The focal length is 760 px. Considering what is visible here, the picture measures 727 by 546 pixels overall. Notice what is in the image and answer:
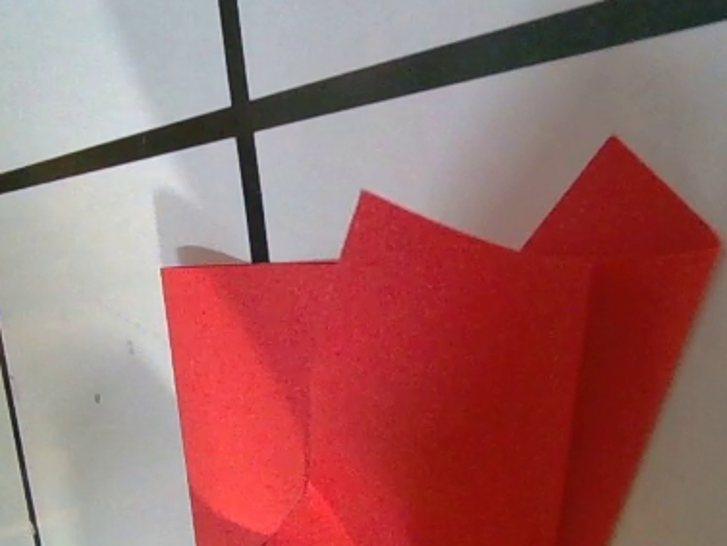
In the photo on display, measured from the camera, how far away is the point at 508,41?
0.242ft

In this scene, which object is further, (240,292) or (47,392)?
(47,392)

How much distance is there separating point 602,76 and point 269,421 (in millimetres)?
63

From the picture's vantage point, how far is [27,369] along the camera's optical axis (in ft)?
0.547

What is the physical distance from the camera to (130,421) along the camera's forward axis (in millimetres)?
138

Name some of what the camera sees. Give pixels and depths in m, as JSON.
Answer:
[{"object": "layered paper", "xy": [454, 396], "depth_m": 0.081}]

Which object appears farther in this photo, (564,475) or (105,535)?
(105,535)

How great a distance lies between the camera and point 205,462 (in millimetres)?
118

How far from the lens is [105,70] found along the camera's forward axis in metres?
0.126

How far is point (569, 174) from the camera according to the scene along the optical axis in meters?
0.071

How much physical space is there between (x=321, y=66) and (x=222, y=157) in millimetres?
23

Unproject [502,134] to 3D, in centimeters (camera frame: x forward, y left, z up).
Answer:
(7.6, -1.4, 1.3)

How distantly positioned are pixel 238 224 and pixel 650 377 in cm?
6.1

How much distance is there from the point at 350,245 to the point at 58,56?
0.249 ft

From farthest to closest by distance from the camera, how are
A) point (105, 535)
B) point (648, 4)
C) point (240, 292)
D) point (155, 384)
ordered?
1. point (105, 535)
2. point (155, 384)
3. point (240, 292)
4. point (648, 4)

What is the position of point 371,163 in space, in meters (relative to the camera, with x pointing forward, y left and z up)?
(0.088, -0.001, 0.012)

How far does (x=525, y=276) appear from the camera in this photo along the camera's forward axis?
2.89 inches

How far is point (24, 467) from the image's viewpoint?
0.584 ft
